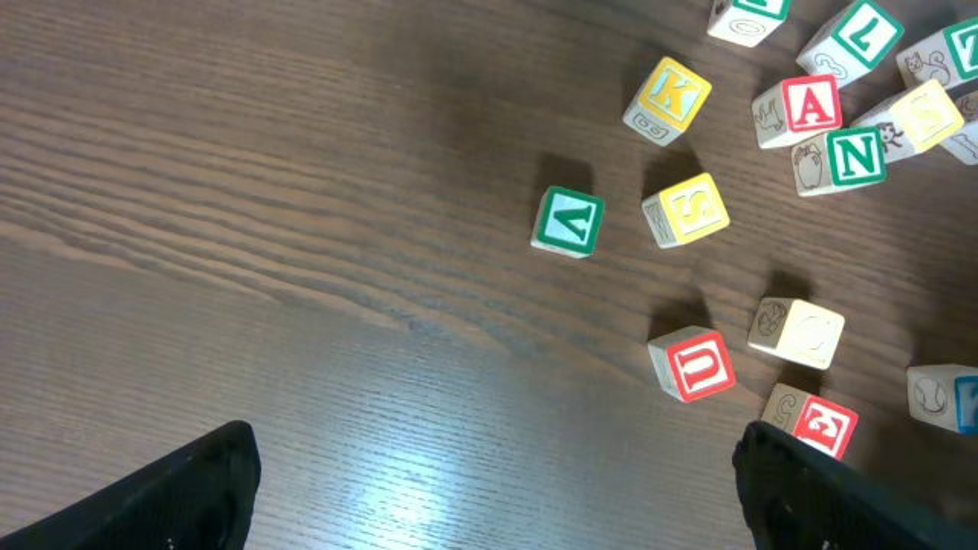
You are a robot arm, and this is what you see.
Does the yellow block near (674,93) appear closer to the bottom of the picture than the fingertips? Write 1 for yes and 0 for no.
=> 0
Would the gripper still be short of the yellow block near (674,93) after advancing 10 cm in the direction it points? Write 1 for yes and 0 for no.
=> 1
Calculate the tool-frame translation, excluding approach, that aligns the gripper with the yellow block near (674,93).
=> 9.6 cm right / 4.4 cm up
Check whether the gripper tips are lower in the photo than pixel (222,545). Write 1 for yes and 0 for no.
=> 0
